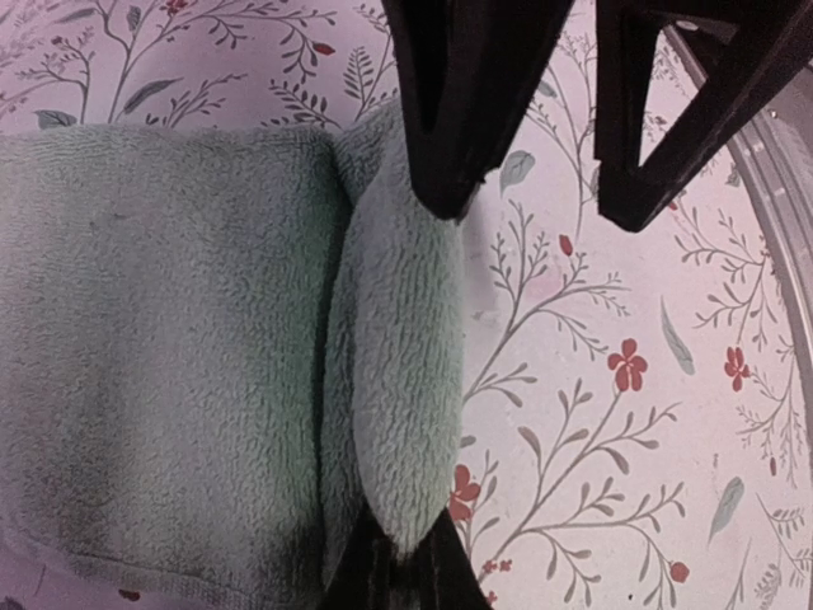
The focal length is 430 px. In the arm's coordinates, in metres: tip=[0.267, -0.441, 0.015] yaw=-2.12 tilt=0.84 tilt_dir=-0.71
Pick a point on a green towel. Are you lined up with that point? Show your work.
Green towel: pixel (233, 336)
Going straight down, the gripper lands at: (404, 518)
Gap right in the image ≈ -0.043 m
Gap up in the image ≈ 0.041 m
Image right, in the arm's axes = (cos(yaw), sin(yaw)) = (cos(-2.12), sin(-2.12)) = (-0.522, -0.853)
Image up, in the arm's axes = (-sin(yaw), cos(yaw)) = (0.853, -0.522)
Move = gap right * image right + gap up * image up = -0.043 * (-0.522, -0.853) + 0.041 * (0.853, -0.522) = (0.057, 0.015) m
New position = tip + move = (0.267, -0.441) + (0.057, 0.015) = (0.324, -0.426) m
Distance to move = sqrt(0.057^2 + 0.015^2) = 0.059 m
Lined up (within 0.02 m)? 0.059 >= 0.02, so no
